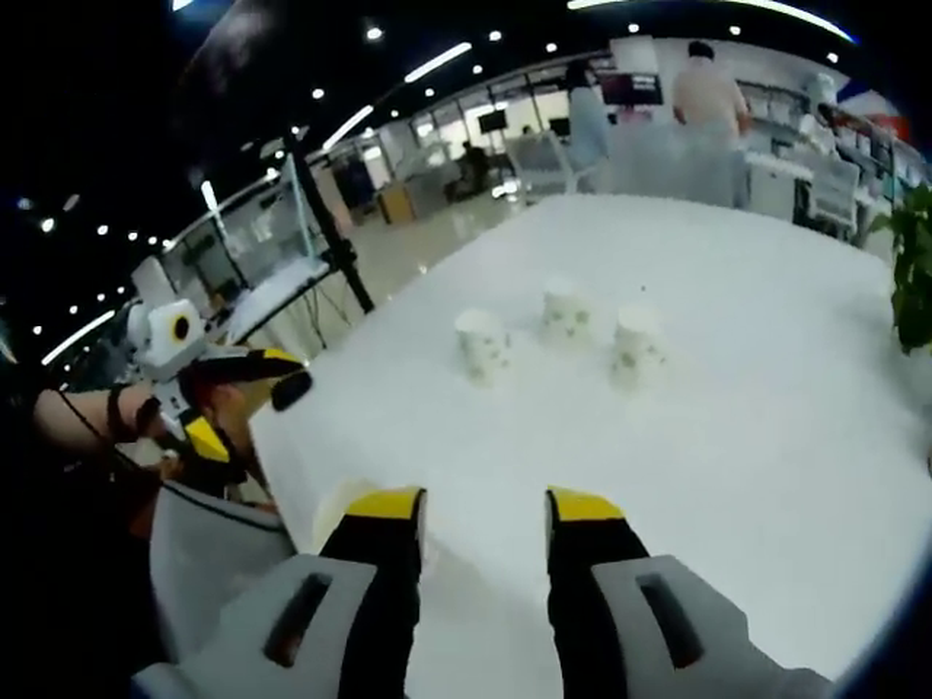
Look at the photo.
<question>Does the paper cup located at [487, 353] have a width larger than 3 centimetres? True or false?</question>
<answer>true</answer>
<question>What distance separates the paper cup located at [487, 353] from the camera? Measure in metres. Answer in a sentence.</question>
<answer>The depth of the paper cup located at [487, 353] is 0.352 metres.</answer>
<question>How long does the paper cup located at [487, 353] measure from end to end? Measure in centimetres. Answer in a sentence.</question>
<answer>The object referred to as the paper cup located at [487, 353] is roughly 9.2 centimetres long.</answer>
